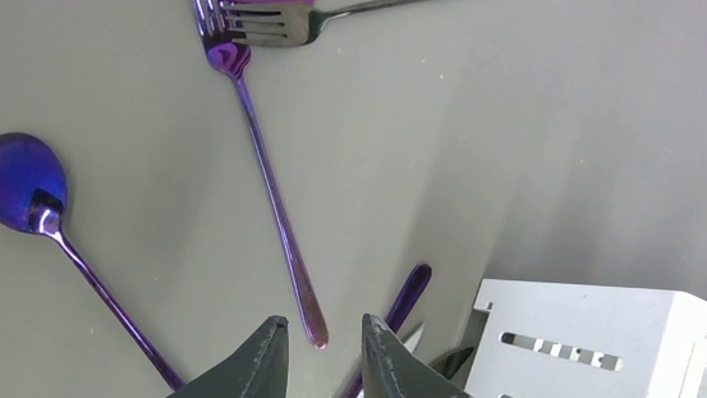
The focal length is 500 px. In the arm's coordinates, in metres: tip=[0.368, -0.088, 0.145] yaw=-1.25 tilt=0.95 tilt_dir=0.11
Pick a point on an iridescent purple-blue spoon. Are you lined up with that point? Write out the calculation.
Iridescent purple-blue spoon: at (19, 178)
Spot straight below the gripper: (258, 310)
Gap right in the picture ≈ -0.117 m
Gap up in the picture ≈ 0.064 m
Picture right, in the arm's axes = (cos(yaw), sin(yaw)) = (cos(-1.25), sin(-1.25)) = (0.315, -0.949)
Picture up, in the arm's axes = (-sin(yaw), cos(yaw)) = (0.949, 0.315)
Move = gap right × picture right + gap up × picture up = -0.117 × (0.315, -0.949) + 0.064 × (0.949, 0.315) = (0.024, 0.131) m
New position = tip + move = (0.368, -0.088) + (0.024, 0.131) = (0.392, 0.043) m
Length of the move = √(0.024² + 0.131²) = 0.133 m
Lined up (within 0.02 m)? 0.133 ≥ 0.02, so no
